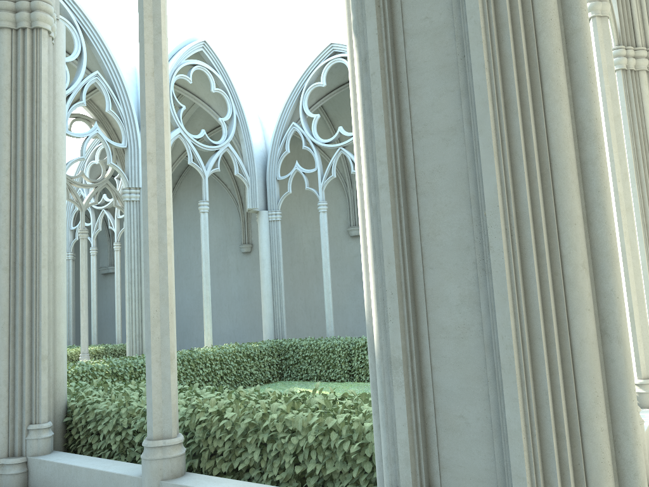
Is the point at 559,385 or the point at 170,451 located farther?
the point at 170,451

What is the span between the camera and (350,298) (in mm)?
17474

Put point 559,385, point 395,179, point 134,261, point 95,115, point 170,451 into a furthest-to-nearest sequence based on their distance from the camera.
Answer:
point 95,115, point 134,261, point 170,451, point 395,179, point 559,385

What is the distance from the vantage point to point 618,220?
4.56 m

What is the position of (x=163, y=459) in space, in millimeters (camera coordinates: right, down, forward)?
(-914, 1228, 3198)

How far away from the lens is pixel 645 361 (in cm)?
443

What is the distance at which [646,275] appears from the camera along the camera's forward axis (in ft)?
18.6

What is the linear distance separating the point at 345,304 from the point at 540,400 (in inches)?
622

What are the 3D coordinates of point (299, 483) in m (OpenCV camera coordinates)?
(-0.14, 1.37, 3.21)

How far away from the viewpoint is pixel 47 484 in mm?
3819

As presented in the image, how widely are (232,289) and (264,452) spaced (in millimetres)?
17268

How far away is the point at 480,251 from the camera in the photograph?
6.59ft

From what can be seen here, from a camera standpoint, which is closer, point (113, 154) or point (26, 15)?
point (26, 15)

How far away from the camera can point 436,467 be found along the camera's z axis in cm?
205

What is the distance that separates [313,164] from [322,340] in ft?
26.4

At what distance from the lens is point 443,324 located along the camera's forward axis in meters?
2.08

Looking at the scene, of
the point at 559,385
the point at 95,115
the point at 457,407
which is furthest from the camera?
the point at 95,115

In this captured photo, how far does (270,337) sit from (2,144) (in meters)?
9.76

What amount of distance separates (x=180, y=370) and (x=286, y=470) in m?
7.23

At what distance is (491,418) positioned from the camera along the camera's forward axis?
1952 mm

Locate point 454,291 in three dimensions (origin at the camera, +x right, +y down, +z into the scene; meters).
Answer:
(0.48, 0.18, 2.06)

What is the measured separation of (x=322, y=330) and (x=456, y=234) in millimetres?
16189

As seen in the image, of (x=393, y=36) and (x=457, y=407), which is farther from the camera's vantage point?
(x=393, y=36)
